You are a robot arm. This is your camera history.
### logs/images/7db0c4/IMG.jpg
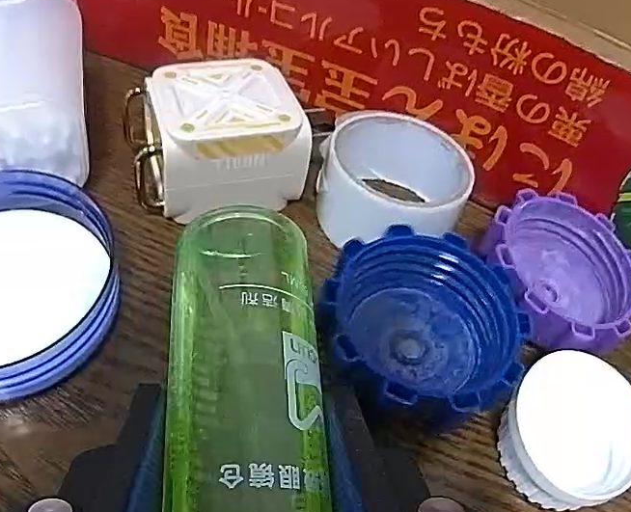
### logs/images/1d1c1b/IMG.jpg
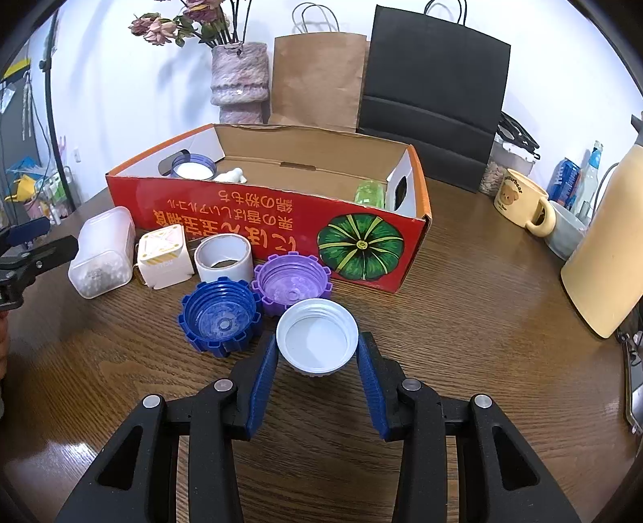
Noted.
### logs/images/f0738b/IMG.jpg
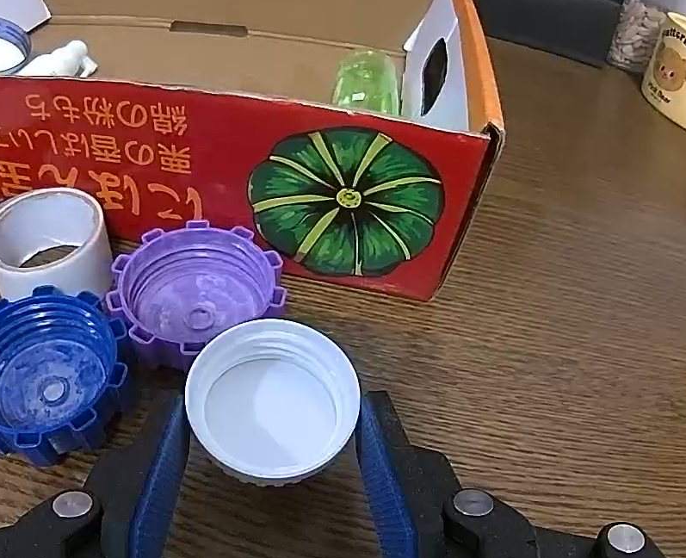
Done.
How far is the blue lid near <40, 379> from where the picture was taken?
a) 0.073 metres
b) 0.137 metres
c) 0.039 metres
b
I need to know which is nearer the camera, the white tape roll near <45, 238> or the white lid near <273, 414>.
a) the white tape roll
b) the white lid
b
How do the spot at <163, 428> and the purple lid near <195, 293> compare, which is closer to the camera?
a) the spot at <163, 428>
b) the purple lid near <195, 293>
a
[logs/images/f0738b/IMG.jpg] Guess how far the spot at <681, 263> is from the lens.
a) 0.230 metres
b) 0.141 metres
a
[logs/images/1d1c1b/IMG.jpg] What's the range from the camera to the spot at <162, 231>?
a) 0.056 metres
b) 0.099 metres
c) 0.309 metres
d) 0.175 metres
d
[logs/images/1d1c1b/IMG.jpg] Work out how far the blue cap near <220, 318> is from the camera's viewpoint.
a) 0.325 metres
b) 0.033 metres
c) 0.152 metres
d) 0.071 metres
c
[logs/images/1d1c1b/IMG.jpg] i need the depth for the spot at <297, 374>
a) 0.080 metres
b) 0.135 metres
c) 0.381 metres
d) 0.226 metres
b
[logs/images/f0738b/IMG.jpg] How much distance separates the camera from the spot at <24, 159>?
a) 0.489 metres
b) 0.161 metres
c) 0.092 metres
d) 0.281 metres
b
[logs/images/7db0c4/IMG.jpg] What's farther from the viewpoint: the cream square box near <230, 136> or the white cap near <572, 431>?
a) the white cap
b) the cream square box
b
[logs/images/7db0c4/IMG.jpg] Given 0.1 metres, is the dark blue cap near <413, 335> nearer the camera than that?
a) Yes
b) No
b
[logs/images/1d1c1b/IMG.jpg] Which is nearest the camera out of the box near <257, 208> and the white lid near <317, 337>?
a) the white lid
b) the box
a
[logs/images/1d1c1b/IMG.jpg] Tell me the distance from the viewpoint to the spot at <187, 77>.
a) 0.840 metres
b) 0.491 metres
b
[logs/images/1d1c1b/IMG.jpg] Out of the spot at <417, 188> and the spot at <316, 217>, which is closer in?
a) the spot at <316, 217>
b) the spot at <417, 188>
a
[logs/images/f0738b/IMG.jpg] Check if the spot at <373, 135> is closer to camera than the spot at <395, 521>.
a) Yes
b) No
b
